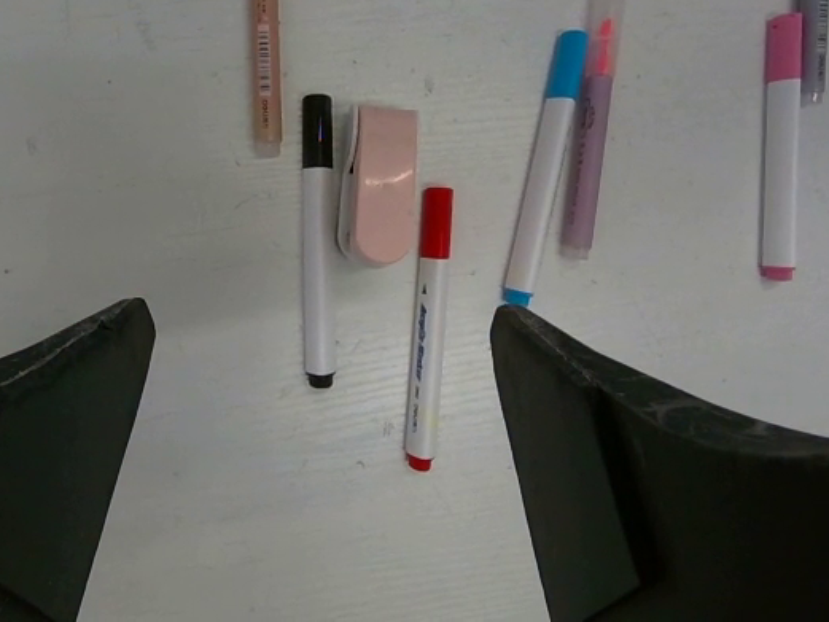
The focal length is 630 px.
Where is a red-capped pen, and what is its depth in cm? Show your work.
Location: (428, 320)
Edge pixels: (418, 470), (438, 187)
Size in pixels = sqrt((438 - 418)^2 + (470 - 187)^2) = 284 px
Actual size: about 12.3 cm
Depth = focal length * actual size / size in pixels = 630 * 12.3 / 284 = 27.3 cm
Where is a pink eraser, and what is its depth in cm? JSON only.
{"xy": [379, 182], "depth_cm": 23.4}
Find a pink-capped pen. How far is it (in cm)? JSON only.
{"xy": [780, 145], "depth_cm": 28.7}
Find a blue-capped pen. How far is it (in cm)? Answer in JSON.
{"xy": [544, 161], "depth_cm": 27.2}
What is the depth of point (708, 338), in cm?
29.2
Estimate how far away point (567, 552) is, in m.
0.10
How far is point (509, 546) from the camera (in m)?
0.28
